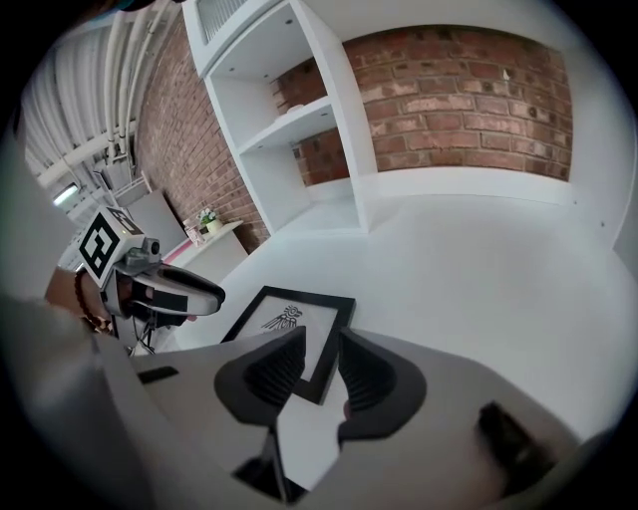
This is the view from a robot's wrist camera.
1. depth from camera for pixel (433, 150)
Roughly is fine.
Roughly 36 centimetres
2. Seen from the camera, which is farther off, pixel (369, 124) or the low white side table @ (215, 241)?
The low white side table @ (215, 241)
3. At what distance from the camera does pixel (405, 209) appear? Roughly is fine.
Roughly 34 centimetres
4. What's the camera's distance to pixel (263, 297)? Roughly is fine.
Roughly 23 centimetres
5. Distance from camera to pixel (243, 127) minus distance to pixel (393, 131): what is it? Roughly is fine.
Roughly -7 centimetres
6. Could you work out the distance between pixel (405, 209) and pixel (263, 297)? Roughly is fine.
Roughly 37 centimetres
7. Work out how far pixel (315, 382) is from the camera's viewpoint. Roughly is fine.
Roughly 11 centimetres
